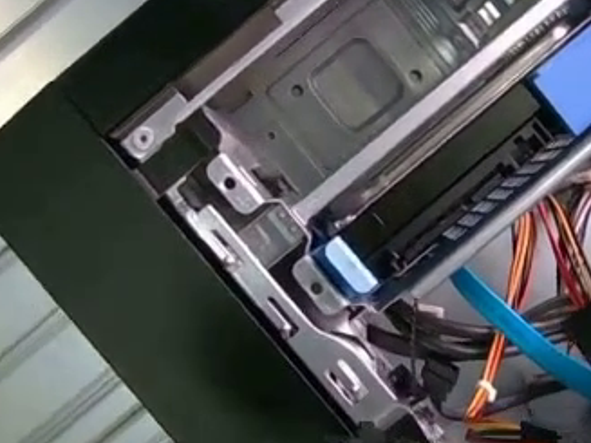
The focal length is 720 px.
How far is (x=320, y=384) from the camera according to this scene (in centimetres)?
18.4

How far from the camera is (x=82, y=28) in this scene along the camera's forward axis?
1.159ft

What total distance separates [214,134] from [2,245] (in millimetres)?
225

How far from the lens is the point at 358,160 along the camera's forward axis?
19.4cm

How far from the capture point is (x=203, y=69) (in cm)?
18.0

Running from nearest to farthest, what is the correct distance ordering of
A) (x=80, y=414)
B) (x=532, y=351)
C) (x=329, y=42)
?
(x=532, y=351)
(x=329, y=42)
(x=80, y=414)

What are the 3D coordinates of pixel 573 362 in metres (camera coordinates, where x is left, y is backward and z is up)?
(-0.086, -0.217, -0.043)

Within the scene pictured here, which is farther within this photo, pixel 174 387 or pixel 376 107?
pixel 376 107

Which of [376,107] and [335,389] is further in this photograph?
[376,107]

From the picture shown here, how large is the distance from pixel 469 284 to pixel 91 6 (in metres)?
0.233

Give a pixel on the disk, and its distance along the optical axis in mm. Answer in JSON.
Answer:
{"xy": [467, 203], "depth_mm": 195}

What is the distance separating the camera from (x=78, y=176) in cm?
17.8

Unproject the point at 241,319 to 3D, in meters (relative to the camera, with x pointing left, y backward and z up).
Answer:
(0.013, -0.179, -0.024)

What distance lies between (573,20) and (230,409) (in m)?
0.141

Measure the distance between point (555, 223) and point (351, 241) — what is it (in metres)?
0.164

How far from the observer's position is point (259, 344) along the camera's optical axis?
179mm

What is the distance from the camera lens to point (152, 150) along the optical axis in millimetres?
183

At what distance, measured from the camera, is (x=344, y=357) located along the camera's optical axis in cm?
18.3
